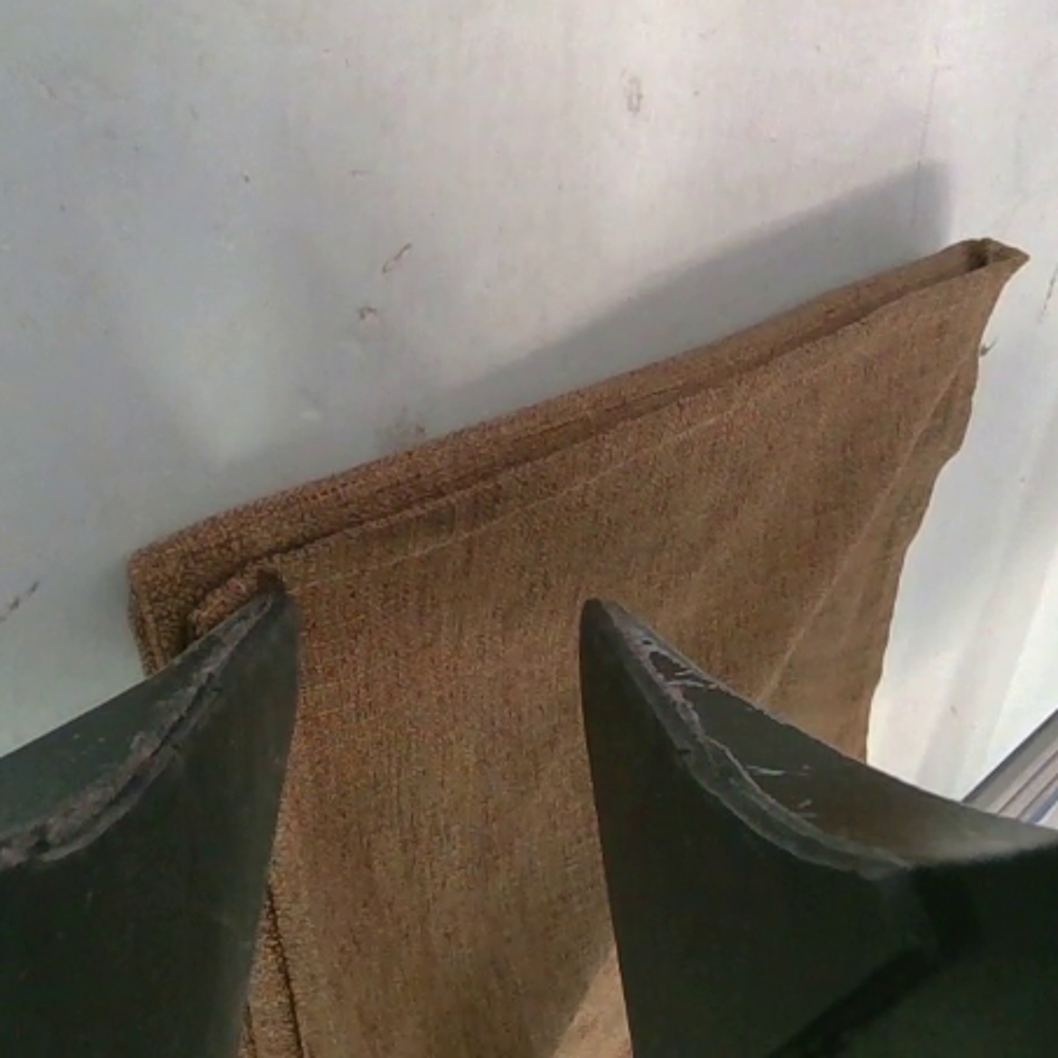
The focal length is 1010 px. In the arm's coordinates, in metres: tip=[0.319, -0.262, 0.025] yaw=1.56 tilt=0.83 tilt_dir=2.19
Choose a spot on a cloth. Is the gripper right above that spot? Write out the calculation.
Cloth: at (706, 491)
Going straight down, the gripper lands at: (382, 598)
Offset right in the image ≈ 0.080 m
Offset up in the image ≈ -0.004 m
Image right, in the arm's axes = (cos(yaw), sin(yaw)) = (cos(1.56), sin(1.56)) = (0.011, 1.000)
Image up, in the arm's axes = (-sin(yaw), cos(yaw)) = (-1.000, 0.011)
Move = offset right · image right + offset up · image up = 0.080 · (0.011, 1.000) + (-0.004) · (-1.000, 0.011) = (0.005, 0.080) m
Goal = tip + move = (0.319, -0.262) + (0.005, 0.080) = (0.324, -0.182) m
Distance to move = √(0.005² + 0.080²) = 0.080 m
Lined up (within 0.02 m)? 0.080 ≥ 0.02, so no
